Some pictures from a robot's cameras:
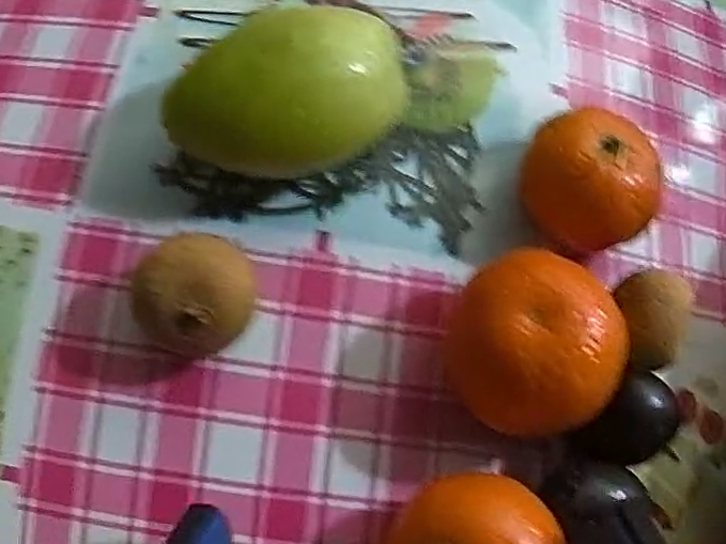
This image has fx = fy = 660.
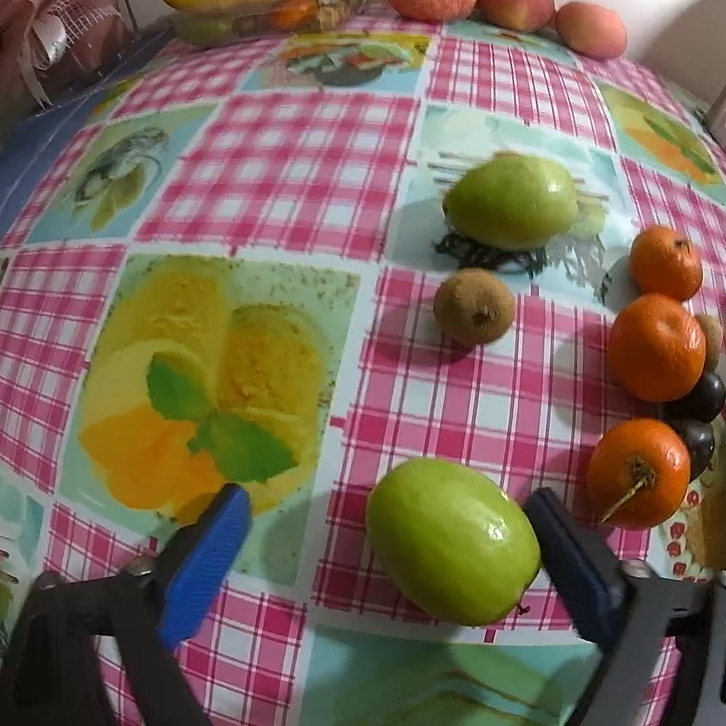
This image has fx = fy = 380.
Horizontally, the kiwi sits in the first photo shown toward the left.
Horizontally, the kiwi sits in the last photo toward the right.
